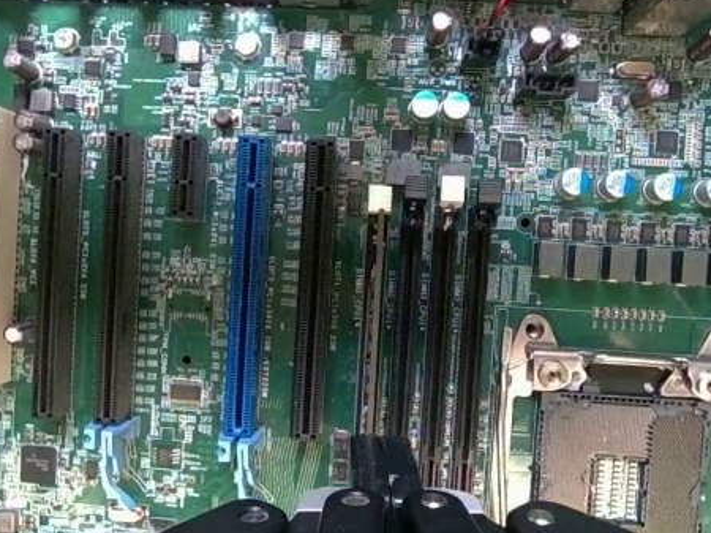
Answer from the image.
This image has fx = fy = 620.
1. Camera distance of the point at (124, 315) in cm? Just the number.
18.8
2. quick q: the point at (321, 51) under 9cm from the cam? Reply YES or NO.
NO
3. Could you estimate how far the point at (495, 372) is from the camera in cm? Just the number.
19.1
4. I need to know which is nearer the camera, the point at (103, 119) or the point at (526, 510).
point at (526, 510)
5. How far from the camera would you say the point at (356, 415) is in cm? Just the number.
19.2
